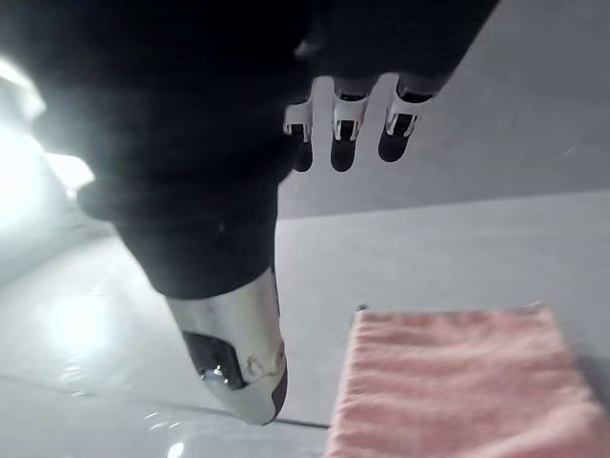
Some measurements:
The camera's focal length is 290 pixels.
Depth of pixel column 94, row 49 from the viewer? 3.7 centimeters
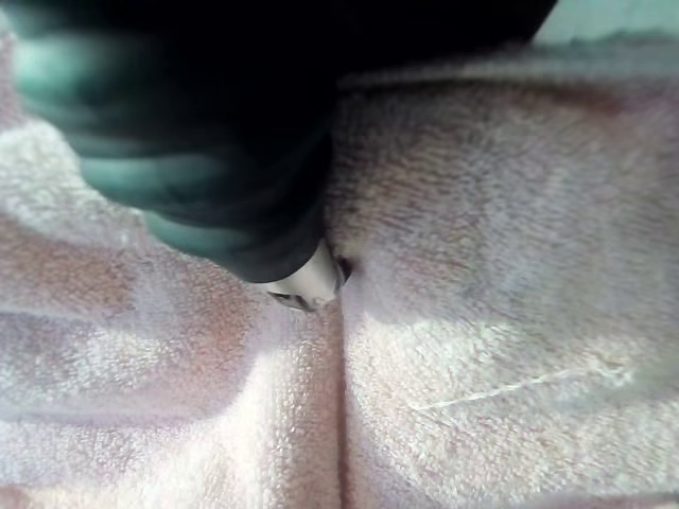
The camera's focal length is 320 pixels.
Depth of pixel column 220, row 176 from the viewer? 5.2 centimeters
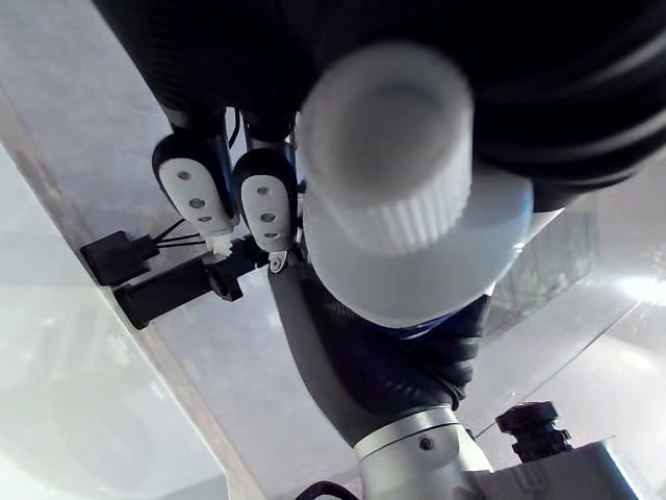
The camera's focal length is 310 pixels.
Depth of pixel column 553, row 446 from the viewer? 8.3 centimeters
